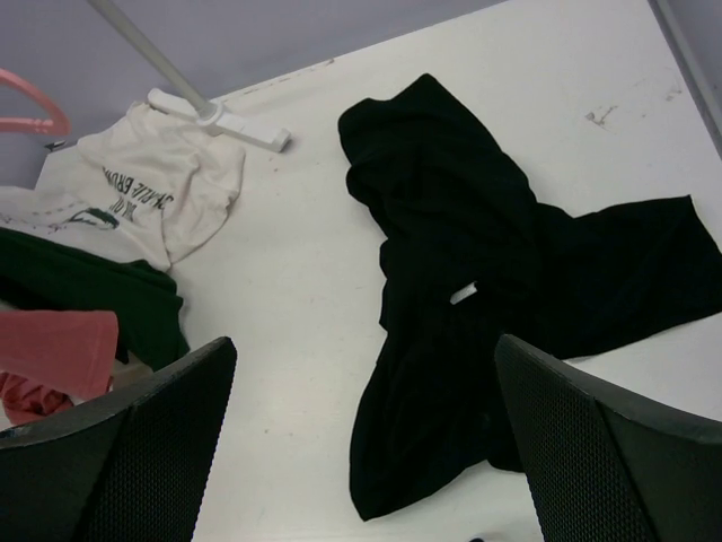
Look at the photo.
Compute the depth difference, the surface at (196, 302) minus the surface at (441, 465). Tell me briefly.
Roughly 22 cm farther from the camera.
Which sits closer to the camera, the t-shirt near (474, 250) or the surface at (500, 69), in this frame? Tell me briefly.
The t-shirt near (474, 250).
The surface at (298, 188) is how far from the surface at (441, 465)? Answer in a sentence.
The distance is about 42 cm.
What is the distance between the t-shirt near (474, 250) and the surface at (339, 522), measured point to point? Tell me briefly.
Estimated: 30 cm.
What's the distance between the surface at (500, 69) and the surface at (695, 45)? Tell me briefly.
Somewhere around 23 cm.
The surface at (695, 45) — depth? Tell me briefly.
About 53 cm from the camera.
